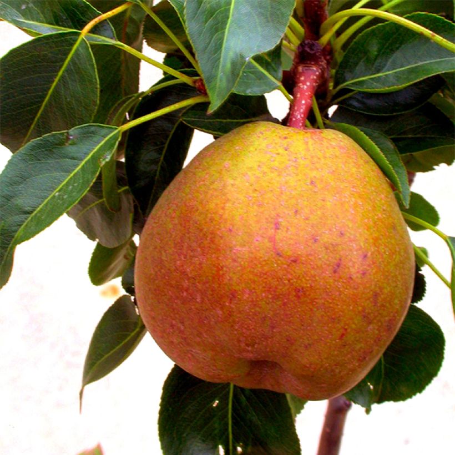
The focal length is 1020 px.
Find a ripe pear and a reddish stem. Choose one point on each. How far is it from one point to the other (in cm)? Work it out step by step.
Ripe pear: pixel (277, 263), depth ≈ 27.4 cm
Reddish stem: pixel (306, 80), depth ≈ 32.4 cm
Gap across the image ≈ 5.7 cm
Depth gap = 32.4 - 27.4 = 5.0 cm
Straight-line distance = √(gap across the image² + depth gap²) = √(5.7² + 5.0²) = 7.6 cm
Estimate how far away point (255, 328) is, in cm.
28.0
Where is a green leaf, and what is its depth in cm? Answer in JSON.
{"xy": [157, 146], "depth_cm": 34.1}
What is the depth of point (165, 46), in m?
0.366
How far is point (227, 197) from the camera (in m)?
0.284
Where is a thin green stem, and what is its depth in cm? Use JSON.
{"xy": [164, 111], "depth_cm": 31.6}
